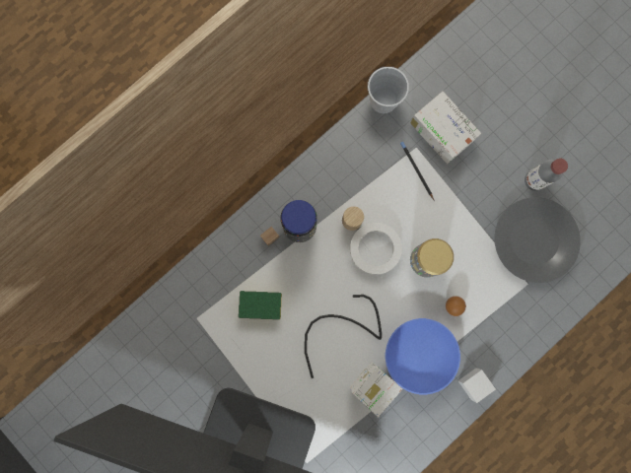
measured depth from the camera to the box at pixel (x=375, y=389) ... 4 ft
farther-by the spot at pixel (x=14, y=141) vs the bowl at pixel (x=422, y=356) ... 3 ft
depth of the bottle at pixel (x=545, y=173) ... 4 ft
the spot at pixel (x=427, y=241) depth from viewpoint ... 4 ft
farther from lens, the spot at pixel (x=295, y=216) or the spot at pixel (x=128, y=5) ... the spot at pixel (x=128, y=5)
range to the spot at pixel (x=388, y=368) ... 4 ft
